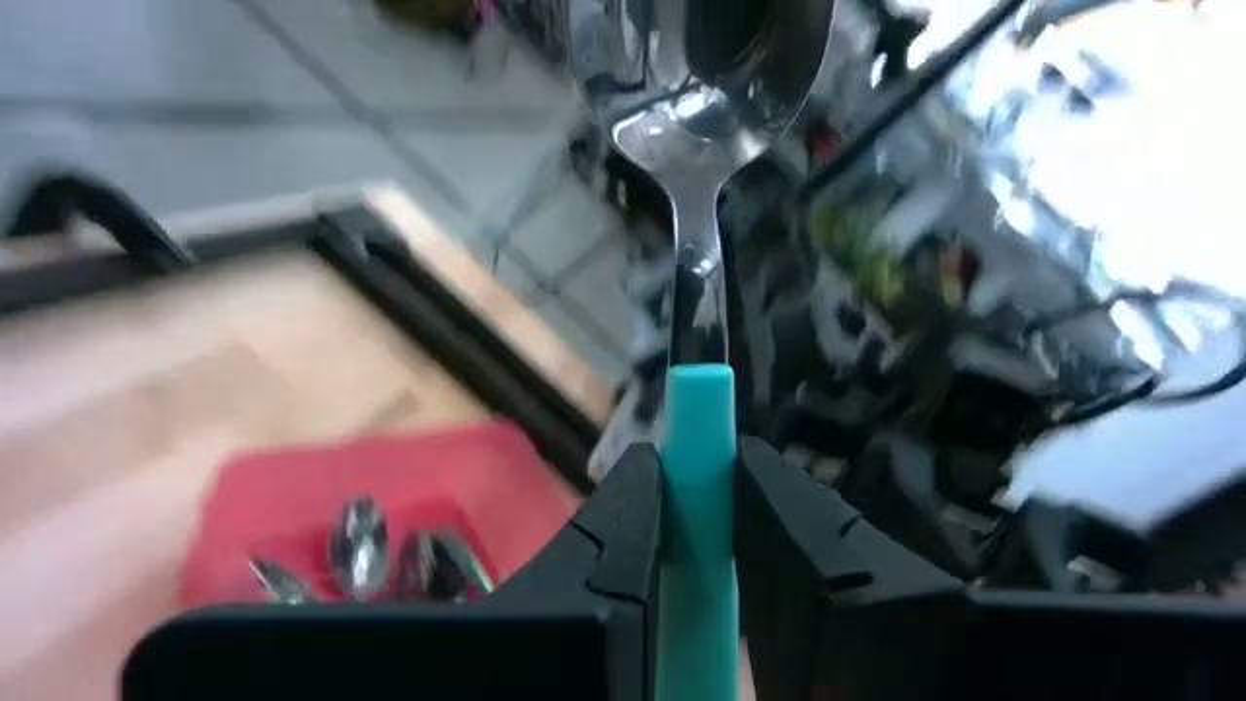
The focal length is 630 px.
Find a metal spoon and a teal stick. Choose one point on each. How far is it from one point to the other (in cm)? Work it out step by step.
Metal spoon: at (361, 534), depth ≈ 30.8 cm
Teal stick: at (697, 592), depth ≈ 8.9 cm
Gap in the image plane ≈ 15.1 cm
Depth gap = 30.8 − 8.9 = 21.9 cm
Distance = √(gap in the image plane² + depth gap²) = √(15.1² + 21.9²) = 26.6 cm
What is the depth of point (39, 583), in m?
0.242
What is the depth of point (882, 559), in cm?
6.5
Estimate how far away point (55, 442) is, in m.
0.278
